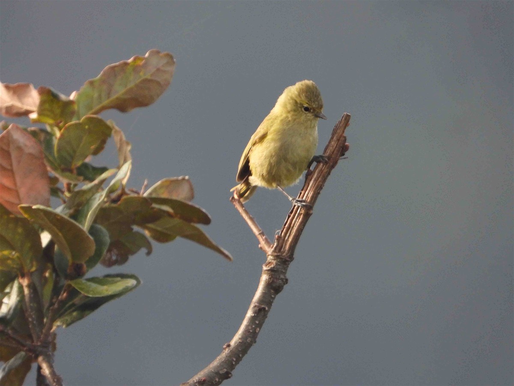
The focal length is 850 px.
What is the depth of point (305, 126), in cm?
61.5
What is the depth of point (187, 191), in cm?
46.5
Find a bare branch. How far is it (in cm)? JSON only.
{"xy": [252, 224], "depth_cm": 45.4}
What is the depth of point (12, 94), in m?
0.456
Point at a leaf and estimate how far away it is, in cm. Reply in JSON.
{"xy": [126, 84], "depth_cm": 46.0}
